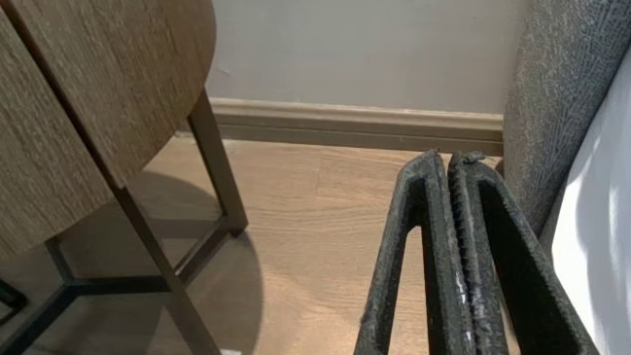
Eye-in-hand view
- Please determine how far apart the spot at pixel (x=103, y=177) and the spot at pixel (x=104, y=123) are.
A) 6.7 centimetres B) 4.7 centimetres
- B) 4.7 centimetres
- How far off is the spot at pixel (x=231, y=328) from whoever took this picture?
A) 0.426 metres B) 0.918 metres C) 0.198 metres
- B) 0.918 metres
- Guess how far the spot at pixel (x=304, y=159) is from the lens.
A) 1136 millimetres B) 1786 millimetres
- A) 1136 millimetres
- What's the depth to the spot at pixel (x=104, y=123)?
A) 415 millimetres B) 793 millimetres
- A) 415 millimetres
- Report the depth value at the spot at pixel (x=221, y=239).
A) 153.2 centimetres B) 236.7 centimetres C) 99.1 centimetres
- C) 99.1 centimetres
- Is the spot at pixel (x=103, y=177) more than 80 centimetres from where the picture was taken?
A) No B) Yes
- A) No
